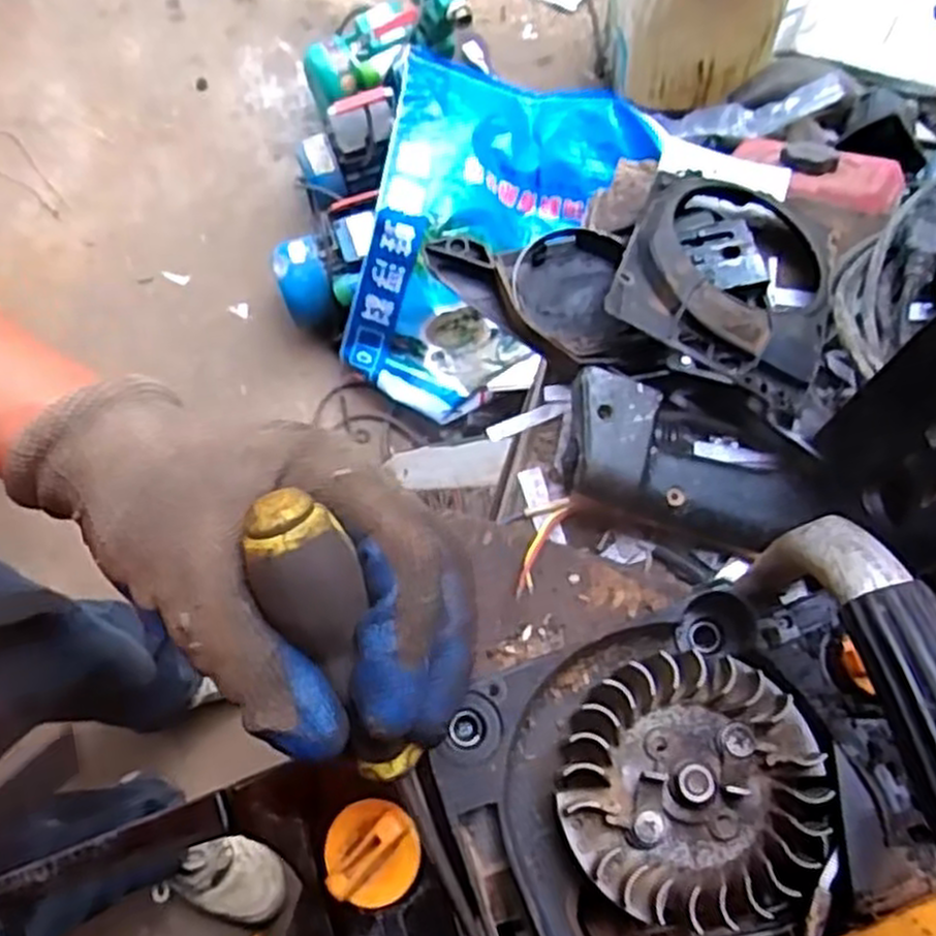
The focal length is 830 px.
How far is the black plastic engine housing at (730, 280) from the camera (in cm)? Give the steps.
Endpoints: (627, 242), (827, 325)
Real span ≈ 12.5 cm
Span in pixels = √((827 − 627)² + (325 − 242)²) = 217 px
Distance from the camera = focal length × real span ÷ span in pixels = 830 × 12.5 ÷ 217 = 47.8 cm
